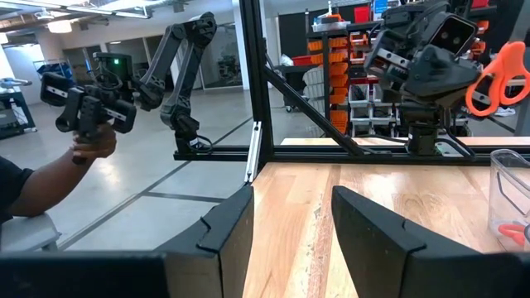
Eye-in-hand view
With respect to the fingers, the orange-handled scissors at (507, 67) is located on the right.
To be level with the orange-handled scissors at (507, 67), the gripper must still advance 18.0 cm.
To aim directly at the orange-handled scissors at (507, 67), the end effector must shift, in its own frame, up.
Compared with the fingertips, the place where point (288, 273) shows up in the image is lower.
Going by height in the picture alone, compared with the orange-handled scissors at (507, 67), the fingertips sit lower.
